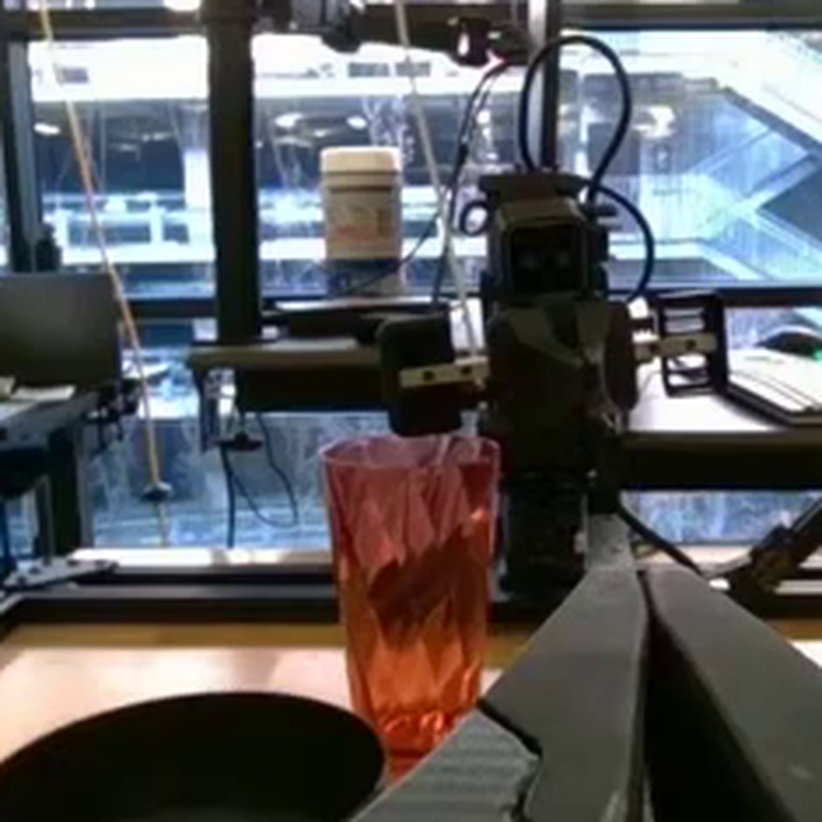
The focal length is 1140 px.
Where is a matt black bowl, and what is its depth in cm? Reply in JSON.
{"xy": [215, 764], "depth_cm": 50.7}
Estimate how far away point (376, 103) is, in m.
3.09
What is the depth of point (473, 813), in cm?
6.1
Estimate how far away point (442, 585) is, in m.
0.55
